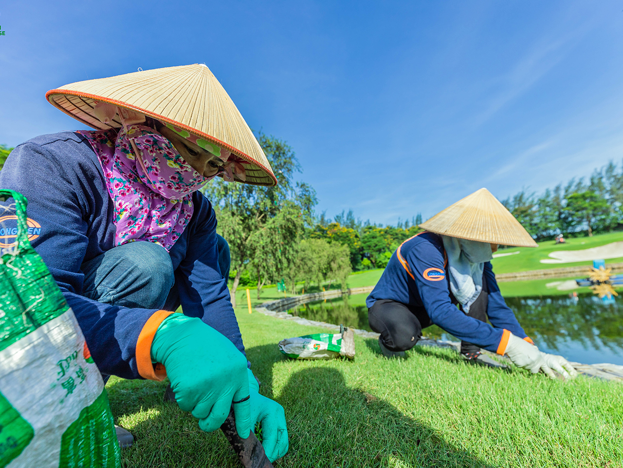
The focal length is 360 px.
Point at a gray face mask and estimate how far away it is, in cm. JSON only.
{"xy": [466, 267], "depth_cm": 127.3}
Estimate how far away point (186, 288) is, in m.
0.860
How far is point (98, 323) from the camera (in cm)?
47.3
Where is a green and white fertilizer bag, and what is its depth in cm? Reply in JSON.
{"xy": [320, 345], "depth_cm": 132.8}
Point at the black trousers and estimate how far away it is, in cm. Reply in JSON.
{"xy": [413, 321], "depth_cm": 131.5}
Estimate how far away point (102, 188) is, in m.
0.641
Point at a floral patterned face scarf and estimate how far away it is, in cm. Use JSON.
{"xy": [145, 183], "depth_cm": 69.5}
